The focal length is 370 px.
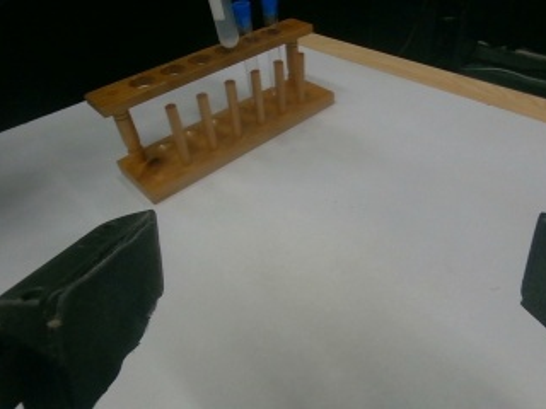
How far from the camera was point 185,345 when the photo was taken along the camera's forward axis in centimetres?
23.8

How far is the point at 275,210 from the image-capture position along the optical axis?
318mm

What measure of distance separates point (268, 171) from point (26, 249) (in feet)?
0.690

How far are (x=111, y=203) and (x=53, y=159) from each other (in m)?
0.112

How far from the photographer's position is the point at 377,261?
26.9cm

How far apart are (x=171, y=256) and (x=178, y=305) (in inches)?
1.81

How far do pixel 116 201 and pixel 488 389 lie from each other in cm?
31.8

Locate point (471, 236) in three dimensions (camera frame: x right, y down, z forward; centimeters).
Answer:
(15.5, 2.5, 27.7)

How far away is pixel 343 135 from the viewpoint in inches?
15.38

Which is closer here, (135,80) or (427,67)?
(135,80)

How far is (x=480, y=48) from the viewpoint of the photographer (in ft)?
6.299

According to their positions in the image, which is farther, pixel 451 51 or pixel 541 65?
pixel 541 65

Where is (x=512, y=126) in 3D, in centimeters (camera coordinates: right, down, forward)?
(25.7, -8.3, 37.5)

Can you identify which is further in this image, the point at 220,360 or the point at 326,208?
the point at 326,208

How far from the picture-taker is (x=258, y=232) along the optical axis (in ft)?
0.989

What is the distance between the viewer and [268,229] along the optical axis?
0.303 metres

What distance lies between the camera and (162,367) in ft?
0.754
